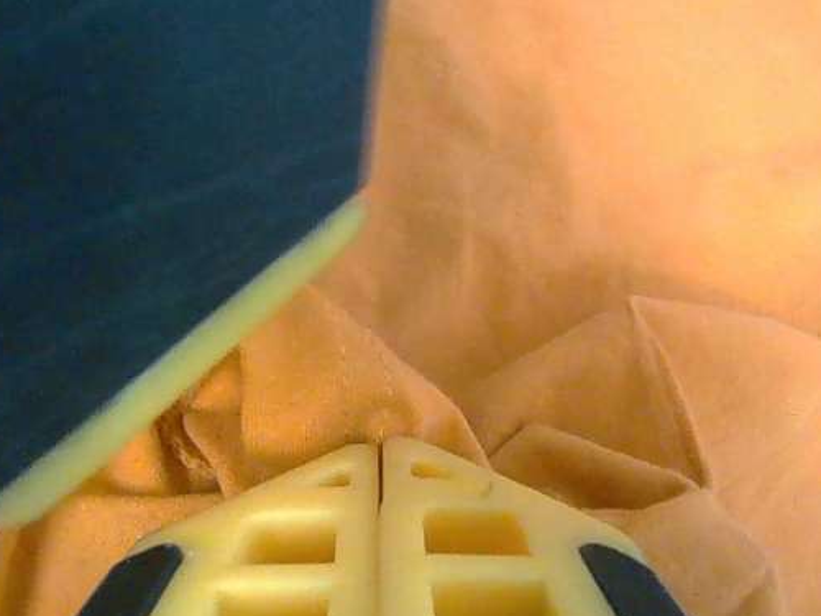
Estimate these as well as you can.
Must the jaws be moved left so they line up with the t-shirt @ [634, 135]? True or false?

false

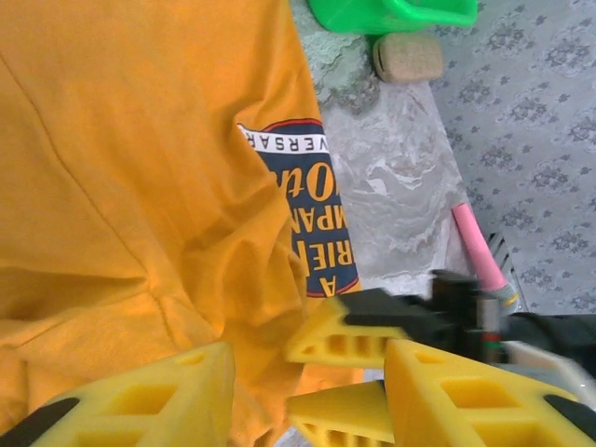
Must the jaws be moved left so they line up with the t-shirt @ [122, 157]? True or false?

true

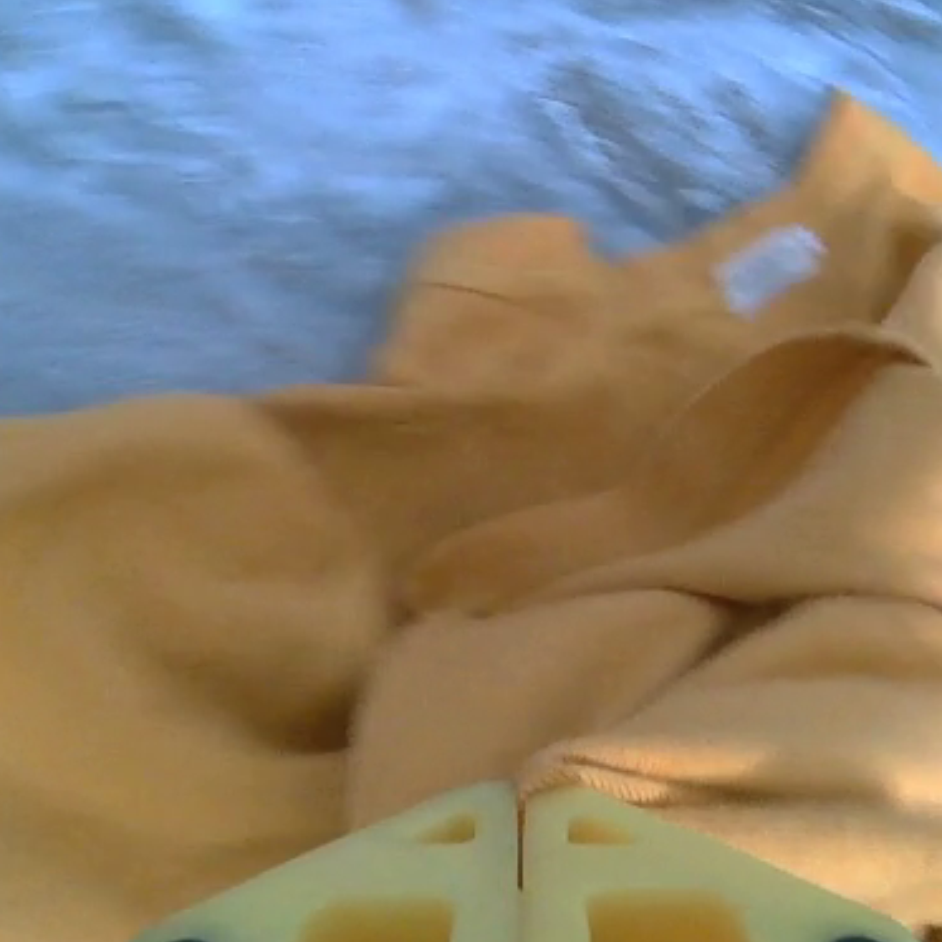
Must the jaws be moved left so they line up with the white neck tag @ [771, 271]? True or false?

false

